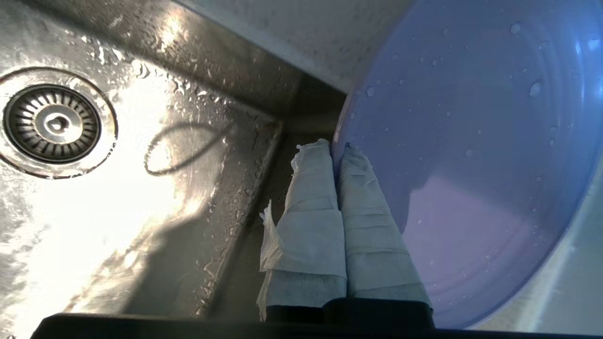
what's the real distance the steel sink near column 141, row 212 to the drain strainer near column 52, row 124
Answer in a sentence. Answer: The steel sink near column 141, row 212 and the drain strainer near column 52, row 124 sit about 13.6 cm from each other.
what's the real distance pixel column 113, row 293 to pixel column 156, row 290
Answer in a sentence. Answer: Pixel column 113, row 293 and pixel column 156, row 290 sit about 4.9 cm from each other.
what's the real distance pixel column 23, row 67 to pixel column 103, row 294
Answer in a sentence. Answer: Pixel column 23, row 67 and pixel column 103, row 294 sit about 27.3 cm from each other.
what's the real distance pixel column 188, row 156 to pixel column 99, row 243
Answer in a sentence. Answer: Pixel column 188, row 156 and pixel column 99, row 243 sit about 14.8 cm from each other.
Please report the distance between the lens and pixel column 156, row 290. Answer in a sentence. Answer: Seen from the camera, pixel column 156, row 290 lies at a depth of 39.8 cm.
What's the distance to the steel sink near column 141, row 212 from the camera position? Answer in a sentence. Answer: From the viewpoint of this photo, the steel sink near column 141, row 212 is 38.0 cm away.
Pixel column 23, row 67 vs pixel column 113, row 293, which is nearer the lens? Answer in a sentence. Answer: The nearer to the camera, of pixel column 23, row 67 and pixel column 113, row 293, is pixel column 23, row 67.
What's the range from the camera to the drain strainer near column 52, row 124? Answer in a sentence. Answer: The drain strainer near column 52, row 124 sits 33.7 cm from the camera.
